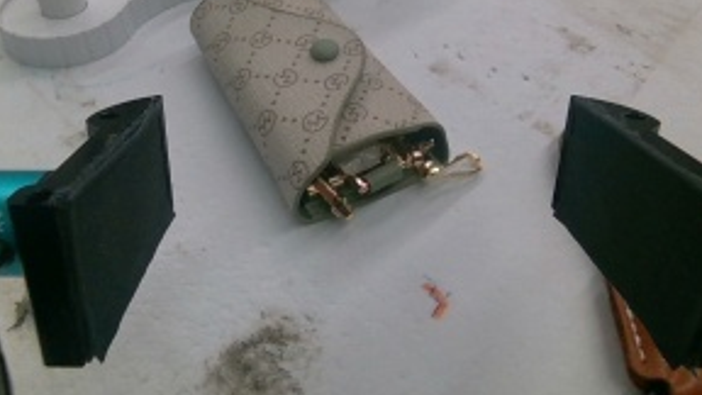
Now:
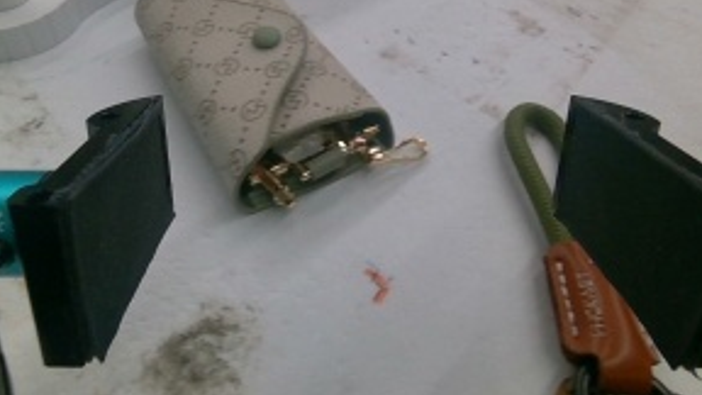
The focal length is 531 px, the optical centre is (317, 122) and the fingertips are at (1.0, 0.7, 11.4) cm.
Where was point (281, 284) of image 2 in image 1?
[340, 295]
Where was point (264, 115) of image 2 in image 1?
[325, 127]
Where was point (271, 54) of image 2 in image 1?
[330, 67]
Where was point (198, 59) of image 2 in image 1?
[257, 70]
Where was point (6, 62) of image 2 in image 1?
[64, 68]
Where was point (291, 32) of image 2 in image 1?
[349, 46]
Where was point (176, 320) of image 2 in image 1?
[237, 328]
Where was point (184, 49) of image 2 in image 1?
[242, 60]
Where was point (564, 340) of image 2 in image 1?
[631, 363]
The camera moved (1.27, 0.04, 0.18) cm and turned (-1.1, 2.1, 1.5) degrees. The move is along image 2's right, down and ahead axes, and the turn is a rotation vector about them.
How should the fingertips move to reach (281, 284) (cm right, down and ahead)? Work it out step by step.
Match in image 1: (340, 295)
Lens distortion: small
Without the rotation = (340, 295) rotated by (1.1, -2.1, -1.5) degrees = (325, 283)
Shift in x = 325 − 281 = 44 px
Pixels from centre = 325 − 317 = 8 px
Depth = (focal length × move right − pixels from centre × move ahead) / shift = (531 × 1.27 − 8 × 0.18) / 44 = (674.37 − 1.44) / 44 = 672.93 / 44 = 15.3 cm
Right of the camera = (x − centre x) × depth / focal length = (281 − 317) × 15.3 / 531 = -1.0 cm
Down from the camera = (y − centre y) × depth / focal length = (284 − 122) × 15.3 / 531 = 4.7 cm
Offset = (right, down, depth) − fingertips = (-1.0, 4.7, 15.3) − (1.0, 0.7, 11.4) = (-2.0, 4.0, 3.9) cm
Would closing now pinch that exact spot? no
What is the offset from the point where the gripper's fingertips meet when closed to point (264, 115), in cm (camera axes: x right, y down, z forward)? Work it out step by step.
Match in image 1: (325, 127)
Lens distortion: small
Without the rotation = (325, 127) rotated by (1.1, -2.1, -1.5) degrees = (306, 117)
Shift in x = 306 − 264 = 42 px
Pixels from centre = 306 − 317 = -11 px
Depth = (focal length × move right − pixels from centre × move ahead) / shift = (531 × 1.27 − (-11) × 0.18) / 42 = (674.37 − (-1.98)) / 42 = 676.35 / 42 = 16.1 cm
Right of the camera = (x − centre x) × depth / focal length = (264 − 317) × 16.1 / 531 = -1.6 cm
Down from the camera = (y − centre y) × depth / focal length = (115 − 122) × 16.1 / 531 = -0.2 cm
Offset = (right, down, depth) − fingertips = (-1.6, -0.2, 16.1) − (1.0, 0.7, 11.4) = (-2.6, -0.9, 4.7) cm
Would closing now pinch that exact spot? no
